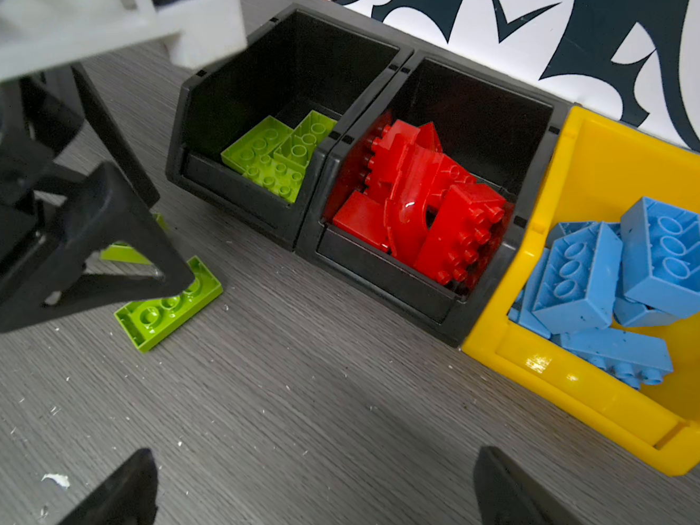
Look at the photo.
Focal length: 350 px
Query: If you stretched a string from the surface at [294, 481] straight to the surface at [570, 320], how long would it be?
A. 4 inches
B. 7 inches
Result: B. 7 inches
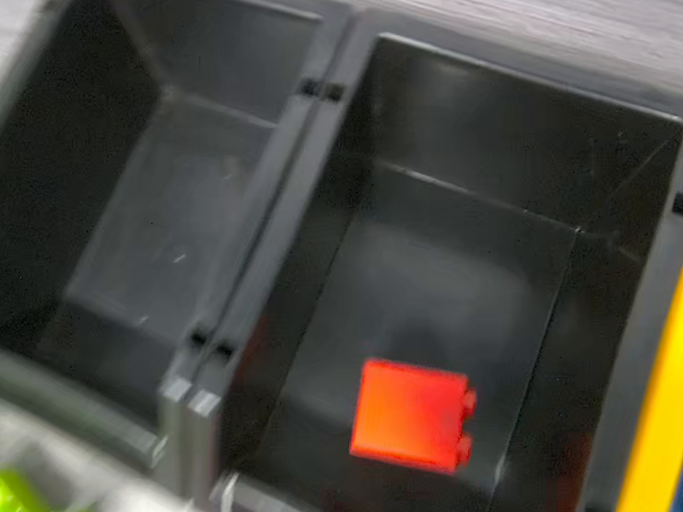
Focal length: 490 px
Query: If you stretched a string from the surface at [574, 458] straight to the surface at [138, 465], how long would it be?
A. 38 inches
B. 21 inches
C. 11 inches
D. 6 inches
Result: D. 6 inches
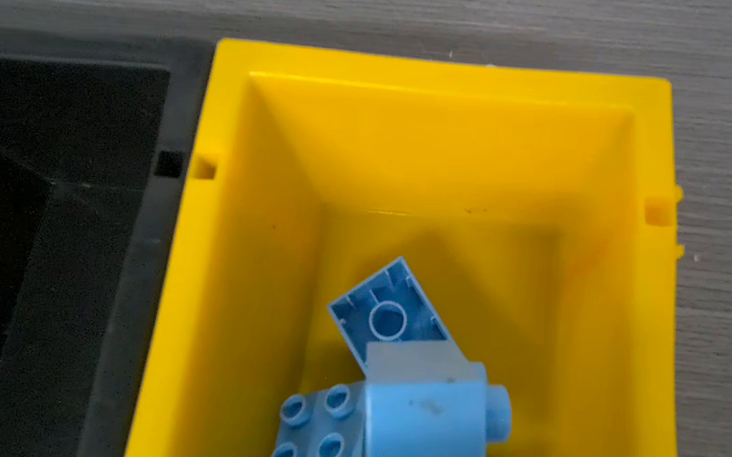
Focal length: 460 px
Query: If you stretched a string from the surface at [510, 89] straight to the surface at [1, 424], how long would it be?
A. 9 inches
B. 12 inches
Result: A. 9 inches
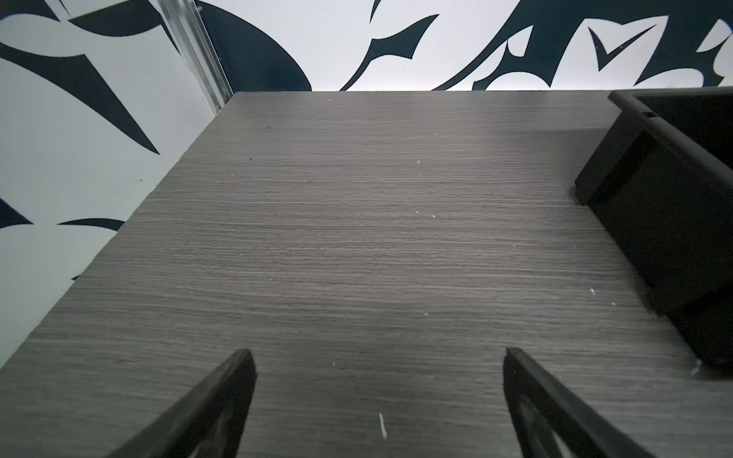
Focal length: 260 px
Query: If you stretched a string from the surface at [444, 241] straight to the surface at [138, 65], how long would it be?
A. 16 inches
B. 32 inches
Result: A. 16 inches
